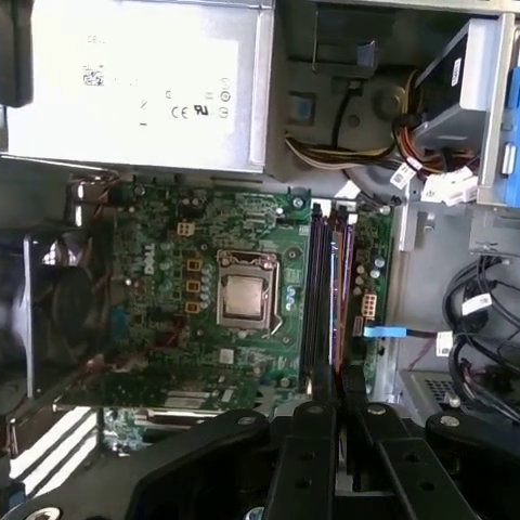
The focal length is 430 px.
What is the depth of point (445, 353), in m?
0.348
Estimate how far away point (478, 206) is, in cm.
22.2
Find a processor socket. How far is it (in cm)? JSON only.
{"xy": [249, 275], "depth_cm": 36.1}
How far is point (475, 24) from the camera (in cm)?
19.8
